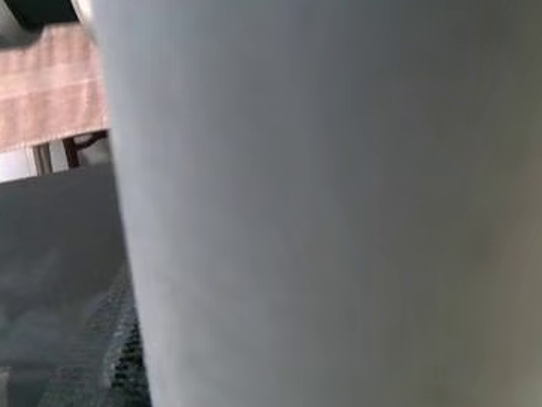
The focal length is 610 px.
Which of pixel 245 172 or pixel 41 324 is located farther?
pixel 41 324

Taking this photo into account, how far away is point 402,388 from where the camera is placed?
5.9 centimetres

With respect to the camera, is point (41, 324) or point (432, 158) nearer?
point (432, 158)

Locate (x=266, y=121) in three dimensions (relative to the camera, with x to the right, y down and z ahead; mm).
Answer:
(0, -7, 50)

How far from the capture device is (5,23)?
6.53 inches

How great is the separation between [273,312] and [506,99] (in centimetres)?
2.8

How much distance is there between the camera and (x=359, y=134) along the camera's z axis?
0.158ft

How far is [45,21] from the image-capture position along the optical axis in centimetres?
17.0

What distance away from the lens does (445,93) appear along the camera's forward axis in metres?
0.046

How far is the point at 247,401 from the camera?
6.4cm

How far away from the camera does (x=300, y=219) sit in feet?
0.173

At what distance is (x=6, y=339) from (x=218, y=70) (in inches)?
10.54

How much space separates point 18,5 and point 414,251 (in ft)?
0.497

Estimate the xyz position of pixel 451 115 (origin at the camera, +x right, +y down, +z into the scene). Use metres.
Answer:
(0.014, -0.007, 0.046)

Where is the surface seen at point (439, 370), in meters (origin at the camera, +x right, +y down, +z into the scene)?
(0.016, 0.015, 0.057)

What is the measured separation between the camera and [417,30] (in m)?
0.044

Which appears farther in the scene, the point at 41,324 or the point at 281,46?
the point at 41,324

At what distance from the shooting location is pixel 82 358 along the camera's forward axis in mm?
73

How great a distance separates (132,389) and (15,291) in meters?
0.260

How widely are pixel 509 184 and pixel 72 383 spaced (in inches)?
2.05

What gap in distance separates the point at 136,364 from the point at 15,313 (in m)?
0.246
